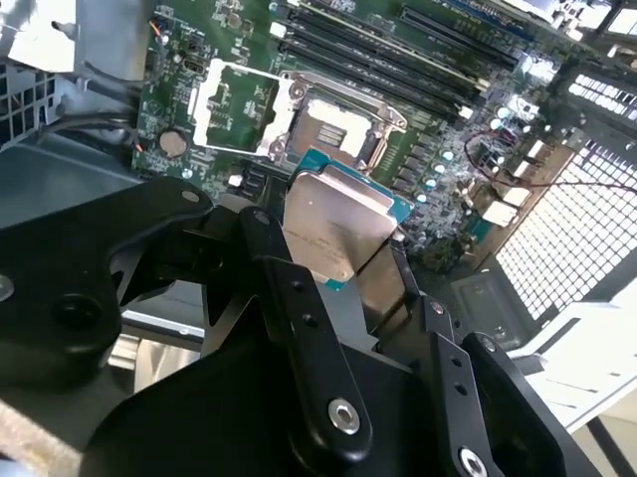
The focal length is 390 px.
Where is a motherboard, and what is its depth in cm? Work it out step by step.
Position in the image: (383, 84)
Endpoints: (148, 55), (526, 140)
Apparent size = √((526 - 148)² + (140 - 55)²) = 387 px
Actual size ≈ 28.8 cm
Depth = focal length × actual size / apparent size = 390 × 28.8 / 387 = 29.0 cm
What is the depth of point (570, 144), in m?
0.284
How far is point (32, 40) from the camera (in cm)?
19.6
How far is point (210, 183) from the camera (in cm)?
33.2
